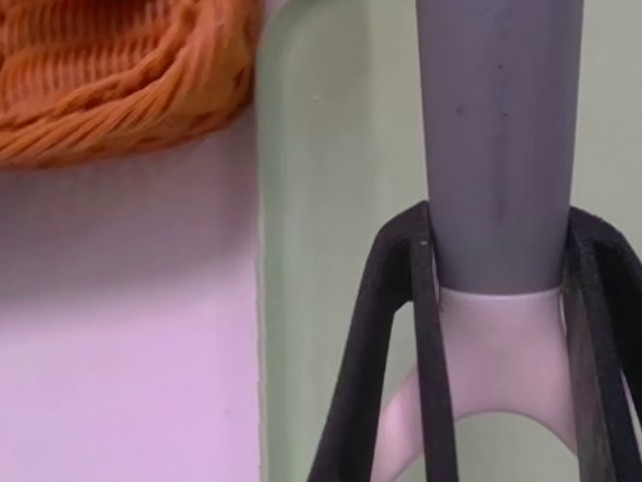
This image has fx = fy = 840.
How far away from the viewer does pixel (3, 414) sit? roughly 0.356 m
Does pixel (524, 235) or pixel (47, 382) sit farther from the camera? pixel (47, 382)
Distance of pixel (284, 262) from the lens? roughly 0.308 m
Pixel (56, 470) is how far from the camera? roughly 0.339 m
pixel (559, 116) vs pixel (254, 335), which is further away pixel (254, 335)
